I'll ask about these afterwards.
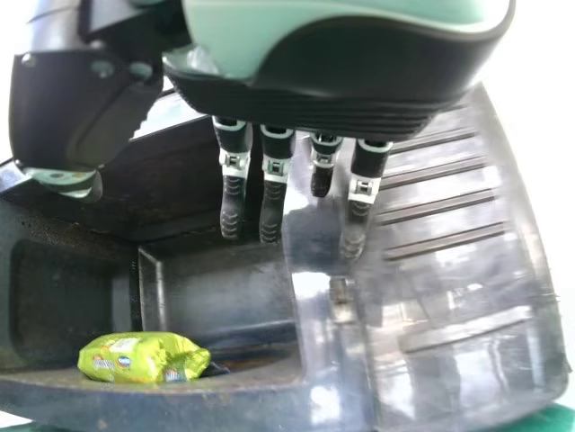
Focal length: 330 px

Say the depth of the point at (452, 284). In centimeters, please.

14.6 centimeters.

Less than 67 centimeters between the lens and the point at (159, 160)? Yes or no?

Yes.

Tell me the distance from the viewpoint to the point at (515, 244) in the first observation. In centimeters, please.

14.5 centimeters.

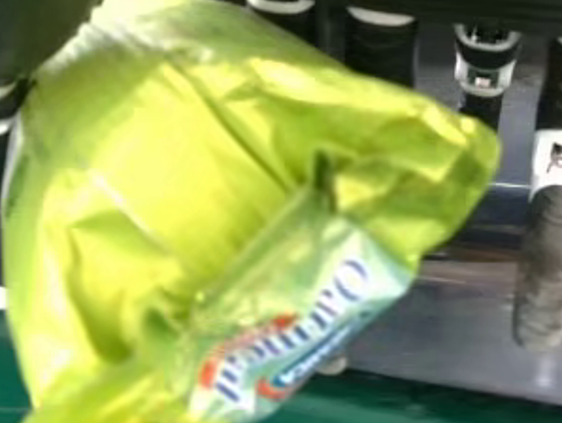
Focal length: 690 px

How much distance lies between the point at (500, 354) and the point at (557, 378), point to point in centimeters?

2.0 centimeters.

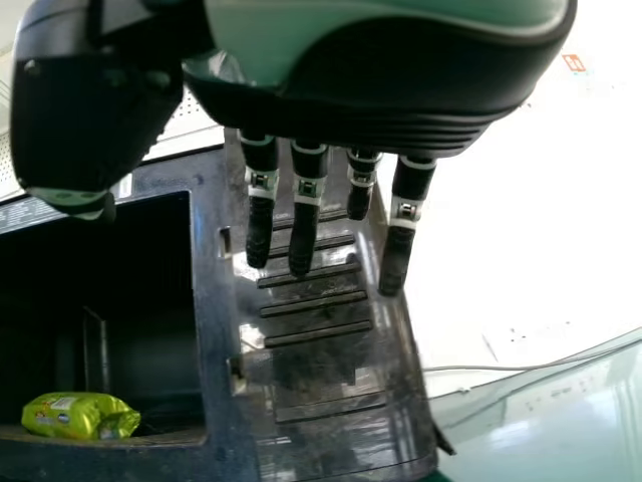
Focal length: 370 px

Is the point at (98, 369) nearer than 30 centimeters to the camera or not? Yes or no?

No.

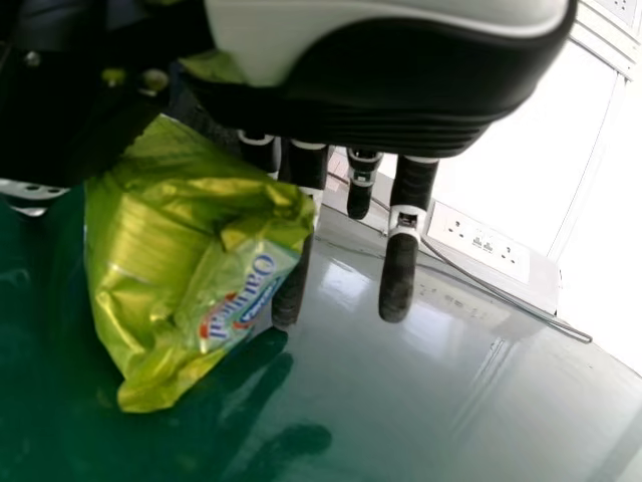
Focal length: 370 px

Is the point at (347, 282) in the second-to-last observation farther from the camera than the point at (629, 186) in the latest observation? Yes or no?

No.

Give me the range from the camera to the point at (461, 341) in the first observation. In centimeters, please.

13.6 centimeters.

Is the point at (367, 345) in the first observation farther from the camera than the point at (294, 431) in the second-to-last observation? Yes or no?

No.

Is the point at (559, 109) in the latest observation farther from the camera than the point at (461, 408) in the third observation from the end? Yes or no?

Yes.

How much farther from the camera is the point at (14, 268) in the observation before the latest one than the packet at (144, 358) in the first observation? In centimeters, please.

9.1 centimeters.

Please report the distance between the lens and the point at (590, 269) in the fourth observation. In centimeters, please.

72.8 centimeters.

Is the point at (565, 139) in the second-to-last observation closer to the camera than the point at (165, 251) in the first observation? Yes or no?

No.

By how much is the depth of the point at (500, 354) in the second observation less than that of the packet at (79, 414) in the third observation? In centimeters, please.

4.4 centimeters.

